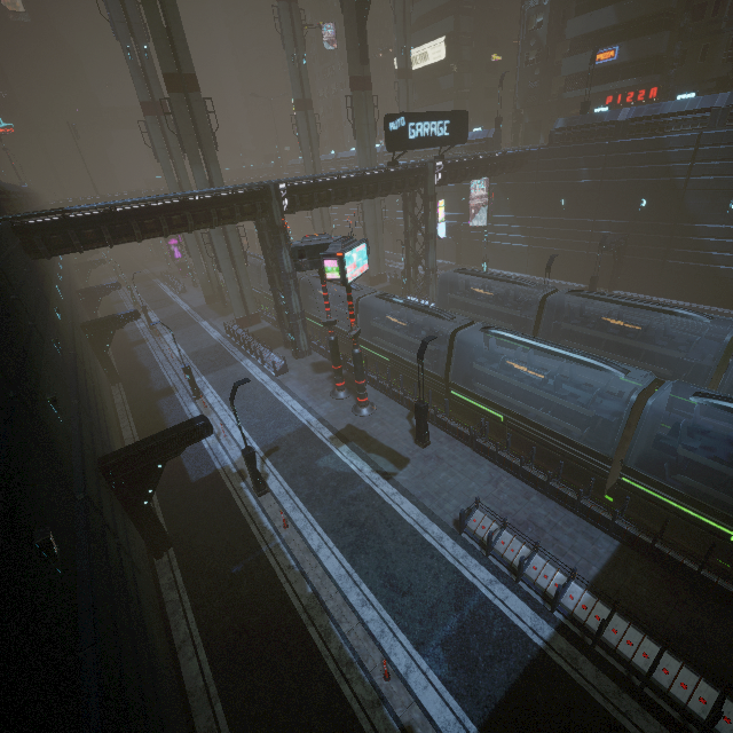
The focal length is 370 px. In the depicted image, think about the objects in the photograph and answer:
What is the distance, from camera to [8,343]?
29.1ft

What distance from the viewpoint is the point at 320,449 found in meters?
18.9

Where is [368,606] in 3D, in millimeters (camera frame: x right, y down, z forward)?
(56, 7861, 12008)

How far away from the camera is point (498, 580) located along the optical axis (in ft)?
40.4

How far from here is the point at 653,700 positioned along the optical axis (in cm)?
934

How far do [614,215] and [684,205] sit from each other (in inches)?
187

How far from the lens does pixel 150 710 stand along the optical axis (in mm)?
7230

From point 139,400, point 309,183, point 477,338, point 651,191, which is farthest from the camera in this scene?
point 651,191

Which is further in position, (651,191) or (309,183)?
(651,191)

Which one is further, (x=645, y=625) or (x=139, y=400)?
(x=139, y=400)

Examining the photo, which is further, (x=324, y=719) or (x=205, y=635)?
(x=205, y=635)

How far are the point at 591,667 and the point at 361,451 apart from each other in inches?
443

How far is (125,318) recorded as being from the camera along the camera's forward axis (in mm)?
26328

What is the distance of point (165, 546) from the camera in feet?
47.7

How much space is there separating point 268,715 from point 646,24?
176 feet

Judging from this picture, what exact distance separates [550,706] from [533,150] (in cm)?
4010

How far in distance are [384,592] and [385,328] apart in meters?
14.5

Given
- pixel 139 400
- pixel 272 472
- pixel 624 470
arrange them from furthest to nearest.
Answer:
pixel 139 400
pixel 272 472
pixel 624 470

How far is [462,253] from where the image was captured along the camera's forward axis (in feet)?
151

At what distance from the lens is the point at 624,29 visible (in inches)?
1332

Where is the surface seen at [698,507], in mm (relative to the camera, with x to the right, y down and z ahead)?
(10793, 4604, 11930)

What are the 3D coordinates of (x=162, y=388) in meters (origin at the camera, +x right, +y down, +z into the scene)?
(-14.60, 1.59, 26.17)

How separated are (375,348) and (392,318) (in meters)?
3.12
